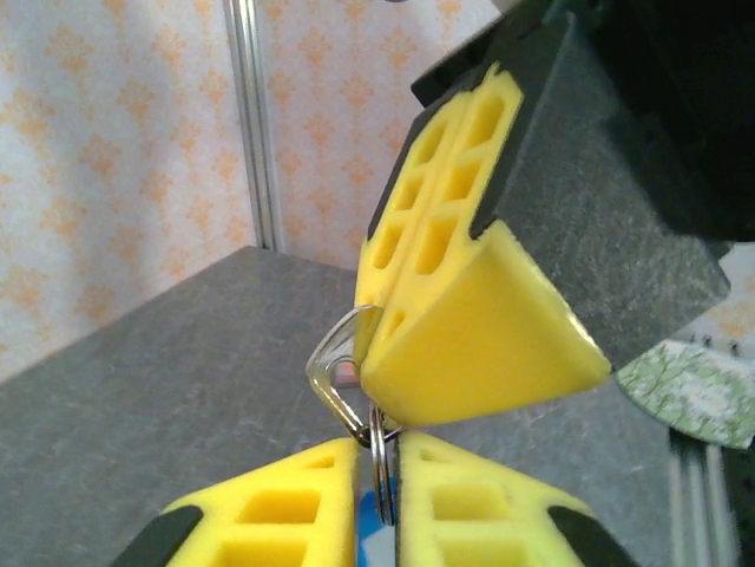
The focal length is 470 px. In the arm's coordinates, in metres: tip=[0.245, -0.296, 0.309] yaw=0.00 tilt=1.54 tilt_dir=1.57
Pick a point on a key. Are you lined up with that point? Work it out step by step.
Key: at (333, 397)
Where the gripper would land, going straight down: (377, 456)
Error right in the picture ≈ -0.009 m
Error up in the picture ≈ -0.002 m
Picture right, in the arm's axes = (cos(yaw), sin(yaw)) = (cos(0.00), sin(0.00)) = (1.000, 0.000)
Picture up, in the arm's axes = (-sin(yaw), cos(yaw)) = (0.000, 1.000)
Move = error right · picture right + error up · picture up = -0.009 · (1.000, 0.000) + (-0.002) · (0.000, 1.000) = (-0.009, -0.002) m
Goal = tip + move = (0.245, -0.296) + (-0.009, -0.002) = (0.236, -0.298) m
Distance to move = √((-0.009)² + (-0.002)²) = 0.009 m
Lined up (within 0.02 m)? 0.009 < 0.02, so yes
